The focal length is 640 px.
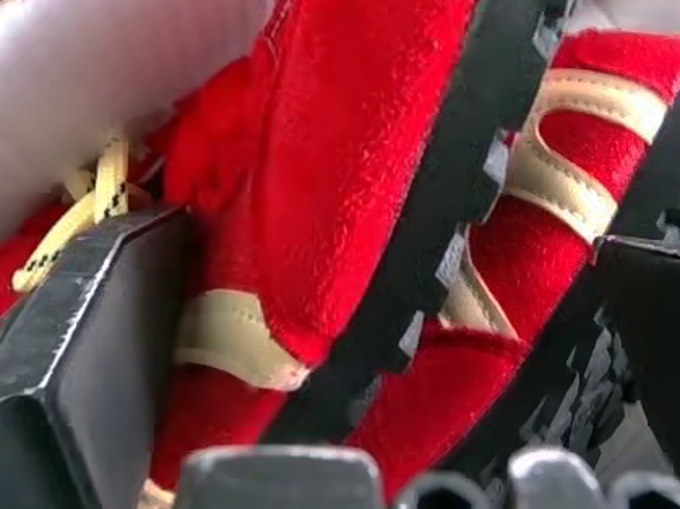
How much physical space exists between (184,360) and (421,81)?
49 millimetres

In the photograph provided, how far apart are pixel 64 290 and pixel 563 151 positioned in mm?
77

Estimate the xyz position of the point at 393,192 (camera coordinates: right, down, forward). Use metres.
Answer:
(0.006, -0.007, 0.069)

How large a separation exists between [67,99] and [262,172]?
0.041 meters

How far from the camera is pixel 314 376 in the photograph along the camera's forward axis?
0.264ft

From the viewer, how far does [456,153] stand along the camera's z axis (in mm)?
68

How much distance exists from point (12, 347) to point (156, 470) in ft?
0.105

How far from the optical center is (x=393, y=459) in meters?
0.102

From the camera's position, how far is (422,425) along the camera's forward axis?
0.102 metres

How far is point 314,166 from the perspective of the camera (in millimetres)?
73

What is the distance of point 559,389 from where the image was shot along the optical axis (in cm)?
10.0

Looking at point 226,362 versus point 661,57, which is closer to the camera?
point 226,362

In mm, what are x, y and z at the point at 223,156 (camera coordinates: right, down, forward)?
(-18, -15, 98)

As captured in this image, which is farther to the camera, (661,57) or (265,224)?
(661,57)

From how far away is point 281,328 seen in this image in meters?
0.080

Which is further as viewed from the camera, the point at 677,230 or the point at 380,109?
the point at 677,230

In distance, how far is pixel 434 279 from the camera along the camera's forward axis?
0.238 feet

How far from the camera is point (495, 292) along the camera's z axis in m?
0.102

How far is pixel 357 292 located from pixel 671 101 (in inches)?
2.89

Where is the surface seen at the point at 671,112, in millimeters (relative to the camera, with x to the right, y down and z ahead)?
(57, -24, 108)

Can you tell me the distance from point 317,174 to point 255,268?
0.017 metres
